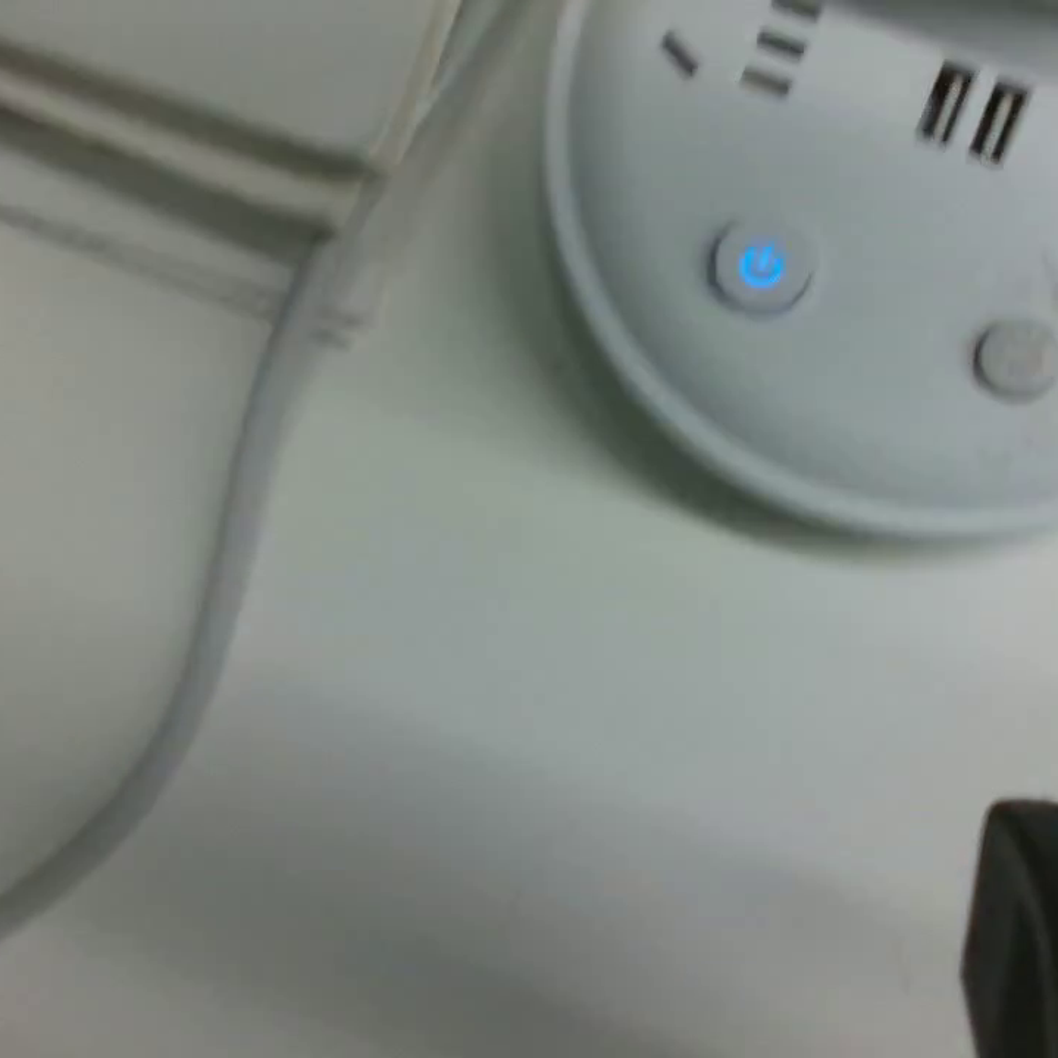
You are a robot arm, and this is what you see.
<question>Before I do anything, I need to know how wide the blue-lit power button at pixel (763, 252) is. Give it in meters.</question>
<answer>0.016 m</answer>
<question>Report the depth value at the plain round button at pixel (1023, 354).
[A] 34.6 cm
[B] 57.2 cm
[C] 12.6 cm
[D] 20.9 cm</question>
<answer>D</answer>
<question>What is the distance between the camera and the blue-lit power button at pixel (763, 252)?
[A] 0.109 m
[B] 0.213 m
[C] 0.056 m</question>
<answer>B</answer>
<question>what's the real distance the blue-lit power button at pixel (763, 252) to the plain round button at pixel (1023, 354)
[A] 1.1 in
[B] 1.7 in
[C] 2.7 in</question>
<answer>B</answer>
